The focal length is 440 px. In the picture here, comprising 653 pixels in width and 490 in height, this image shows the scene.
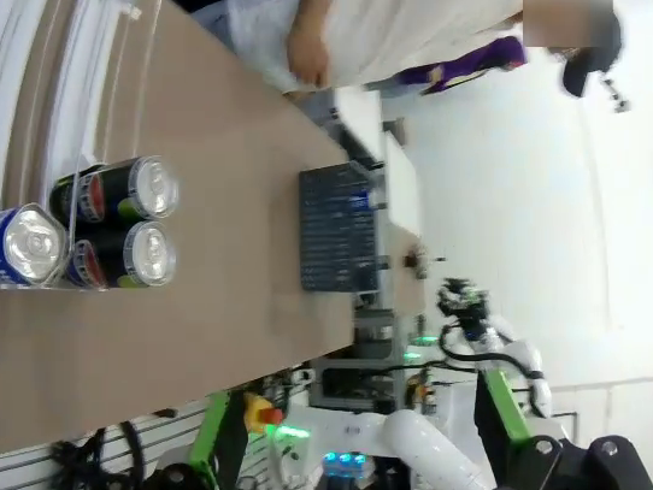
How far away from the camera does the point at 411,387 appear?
9.112ft

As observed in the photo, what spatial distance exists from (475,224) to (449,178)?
535 mm

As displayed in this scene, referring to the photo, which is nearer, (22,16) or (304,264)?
(22,16)

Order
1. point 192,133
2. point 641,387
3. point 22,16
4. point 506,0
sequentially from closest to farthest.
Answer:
point 22,16 → point 192,133 → point 506,0 → point 641,387

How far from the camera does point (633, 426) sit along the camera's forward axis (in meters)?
3.35

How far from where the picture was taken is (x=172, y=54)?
0.59 meters

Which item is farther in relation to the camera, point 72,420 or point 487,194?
point 487,194

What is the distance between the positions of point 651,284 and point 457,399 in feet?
7.83

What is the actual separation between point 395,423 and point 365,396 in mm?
1996

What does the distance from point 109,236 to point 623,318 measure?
175.34 inches

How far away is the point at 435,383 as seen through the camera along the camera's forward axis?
10.443ft

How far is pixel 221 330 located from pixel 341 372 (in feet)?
7.94

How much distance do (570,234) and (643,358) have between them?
4.845 ft

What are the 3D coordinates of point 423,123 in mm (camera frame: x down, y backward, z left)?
(-1292, -4443, -1021)

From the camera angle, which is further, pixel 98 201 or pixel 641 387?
pixel 641 387

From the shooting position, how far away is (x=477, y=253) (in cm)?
414.7

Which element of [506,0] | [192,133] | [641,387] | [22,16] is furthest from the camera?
[641,387]

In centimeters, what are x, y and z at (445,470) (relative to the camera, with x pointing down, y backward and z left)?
(50.8, -87.3, -26.5)

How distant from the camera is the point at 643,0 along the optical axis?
11.232 feet

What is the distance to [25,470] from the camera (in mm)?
422

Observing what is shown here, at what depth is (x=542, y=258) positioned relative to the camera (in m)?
3.89

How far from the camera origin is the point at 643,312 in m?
3.42

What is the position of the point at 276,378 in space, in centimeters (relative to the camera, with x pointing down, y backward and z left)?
(33.6, -106.5, 12.7)
